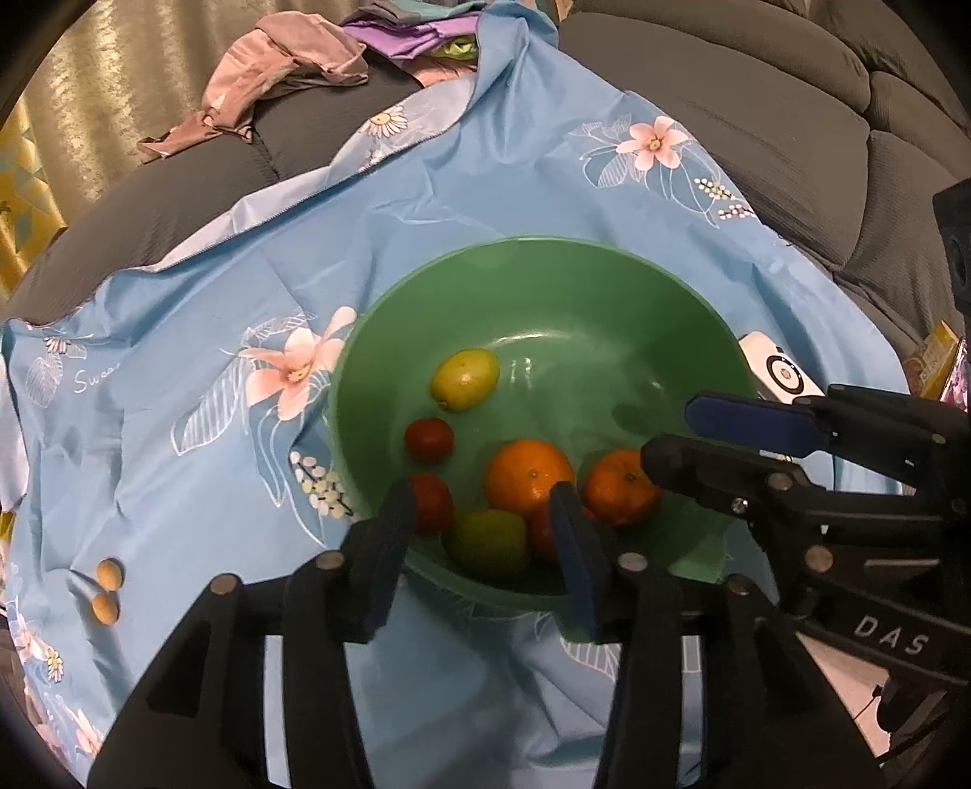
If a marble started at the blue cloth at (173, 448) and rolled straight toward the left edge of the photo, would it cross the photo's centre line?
no
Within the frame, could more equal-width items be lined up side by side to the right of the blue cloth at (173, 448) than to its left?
yes
